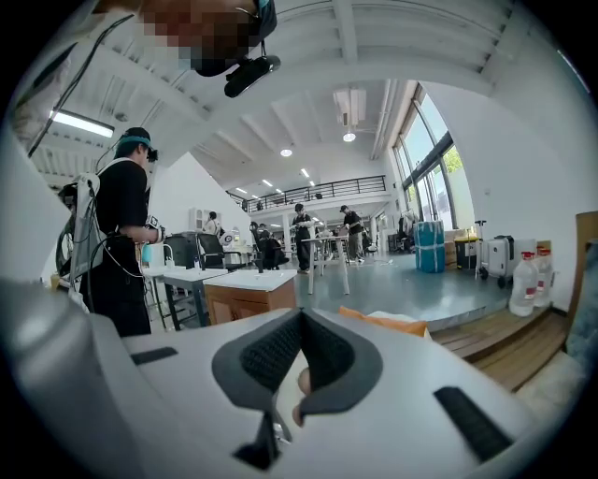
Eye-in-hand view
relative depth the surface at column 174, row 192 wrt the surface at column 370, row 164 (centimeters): -321
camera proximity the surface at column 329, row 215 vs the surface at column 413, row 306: surface at column 413, row 306
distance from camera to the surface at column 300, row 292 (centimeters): 195
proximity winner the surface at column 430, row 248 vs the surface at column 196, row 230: surface at column 430, row 248
